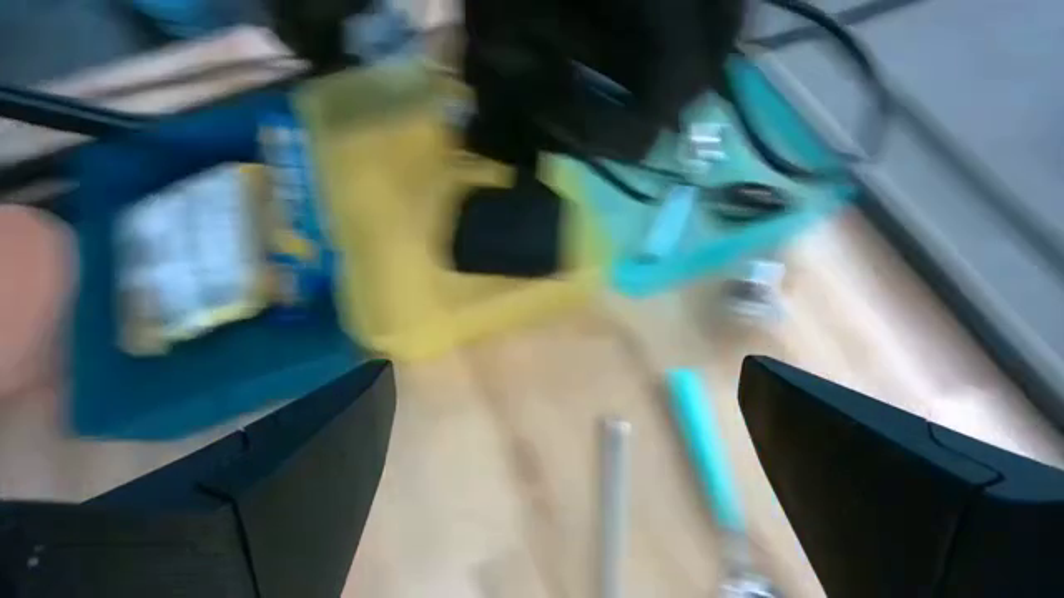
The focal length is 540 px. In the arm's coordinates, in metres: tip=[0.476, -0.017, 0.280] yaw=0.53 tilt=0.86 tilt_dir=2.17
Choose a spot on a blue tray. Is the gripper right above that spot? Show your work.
Blue tray: pixel (715, 246)
Spot straight below the gripper: (581, 525)
Offset right in the picture: about 0.105 m
Offset up in the picture: about 0.183 m
Picture right, in the arm's axes = (cos(yaw), sin(yaw)) = (cos(0.53), sin(0.53)) = (0.863, 0.506)
Picture up, in the arm's axes = (-sin(yaw), cos(yaw)) = (-0.506, 0.863)
Move = offset right * picture right + offset up * picture up = 0.105 * (0.863, 0.506) + 0.183 * (-0.506, 0.863) = (-0.002, 0.211) m
New position = tip + move = (0.476, -0.017) + (-0.002, 0.211) = (0.474, 0.194) m
Distance to move = sqrt((-0.002)^2 + 0.211^2) = 0.211 m
Lined up (within 0.02 m)? 0.211 >= 0.02, so no
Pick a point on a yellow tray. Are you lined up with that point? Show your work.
Yellow tray: pixel (396, 171)
Spot straight below the gripper: (581, 525)
Offset right in the picture: about -0.157 m
Offset up in the picture: about 0.300 m
Picture right, in the arm's axes = (cos(yaw), sin(yaw)) = (cos(0.53), sin(0.53)) = (0.863, 0.506)
Picture up, in the arm's axes = (-sin(yaw), cos(yaw)) = (-0.506, 0.863)
Move = offset right * picture right + offset up * picture up = -0.157 * (0.863, 0.506) + 0.300 * (-0.506, 0.863) = (-0.287, 0.179) m
New position = tip + move = (0.476, -0.017) + (-0.287, 0.179) = (0.189, 0.162) m
Distance to move = sqrt((-0.287)^2 + 0.179^2) = 0.338 m
Lined up (within 0.02 m)? 0.338 >= 0.02, so no
